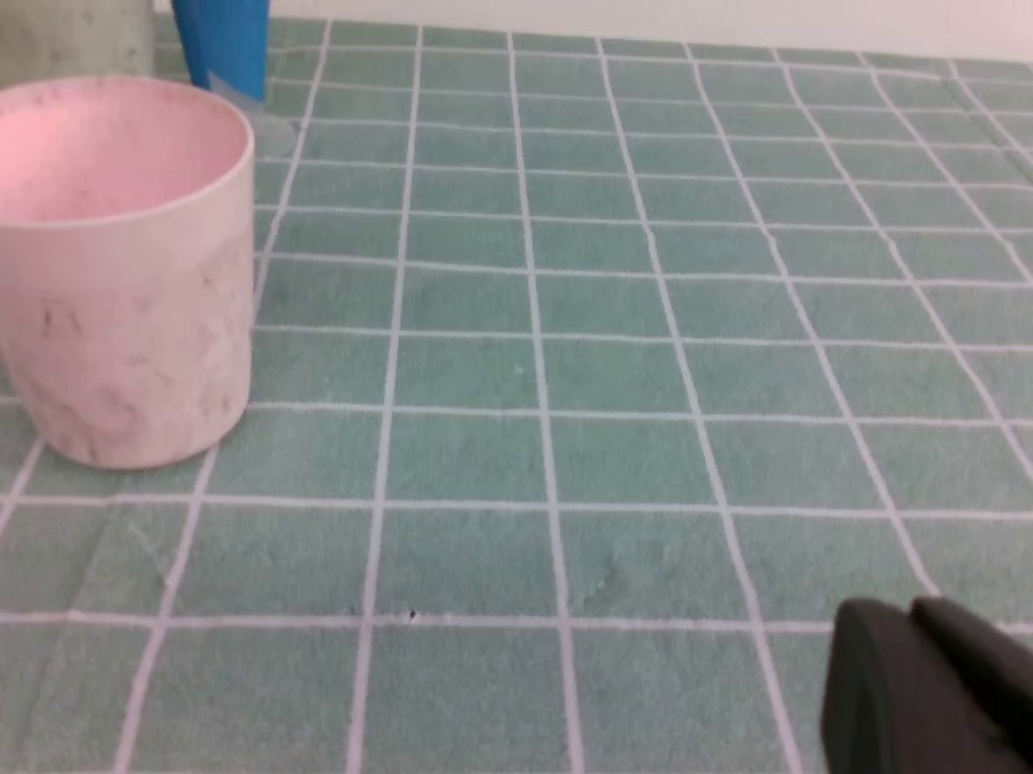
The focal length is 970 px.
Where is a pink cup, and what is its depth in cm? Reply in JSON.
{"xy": [121, 266], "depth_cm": 22.1}
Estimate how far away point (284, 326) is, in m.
0.33
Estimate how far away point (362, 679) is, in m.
0.23
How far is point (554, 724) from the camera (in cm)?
22.4
